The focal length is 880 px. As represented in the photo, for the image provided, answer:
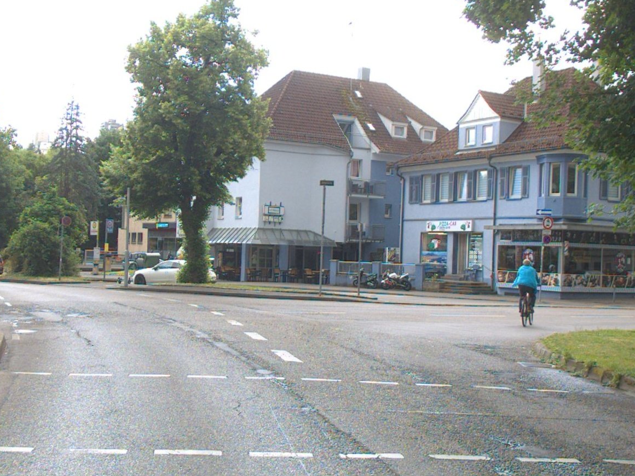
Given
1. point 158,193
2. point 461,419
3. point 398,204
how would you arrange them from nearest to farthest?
point 461,419 < point 158,193 < point 398,204

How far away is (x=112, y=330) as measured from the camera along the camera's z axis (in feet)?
54.1

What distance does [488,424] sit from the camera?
8325 millimetres

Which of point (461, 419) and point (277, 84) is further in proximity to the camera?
point (277, 84)

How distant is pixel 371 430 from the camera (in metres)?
7.73

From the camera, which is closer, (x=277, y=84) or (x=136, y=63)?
(x=136, y=63)

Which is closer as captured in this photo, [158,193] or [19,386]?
[19,386]

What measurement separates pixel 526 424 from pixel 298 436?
2.40m

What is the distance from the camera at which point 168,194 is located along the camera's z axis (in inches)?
1473

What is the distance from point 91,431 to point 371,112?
58.8m

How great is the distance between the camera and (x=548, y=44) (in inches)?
698

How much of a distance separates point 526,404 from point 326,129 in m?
51.5

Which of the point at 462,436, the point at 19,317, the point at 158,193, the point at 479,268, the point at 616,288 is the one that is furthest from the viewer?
the point at 479,268

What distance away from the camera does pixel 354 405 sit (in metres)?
8.98

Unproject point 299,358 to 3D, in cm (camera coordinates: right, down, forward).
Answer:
(-27, 167, 1293)

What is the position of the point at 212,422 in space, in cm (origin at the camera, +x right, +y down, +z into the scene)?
(-93, 155, 775)

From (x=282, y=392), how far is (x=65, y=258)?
3618cm

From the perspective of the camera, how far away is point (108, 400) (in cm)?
873

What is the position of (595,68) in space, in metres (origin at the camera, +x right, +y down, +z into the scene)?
(5.72, -3.34, 18.72)

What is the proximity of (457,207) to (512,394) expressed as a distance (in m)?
41.7

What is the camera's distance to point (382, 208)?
62.2 metres

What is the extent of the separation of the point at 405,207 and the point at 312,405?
47.3 m

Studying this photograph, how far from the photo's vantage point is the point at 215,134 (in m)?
37.4
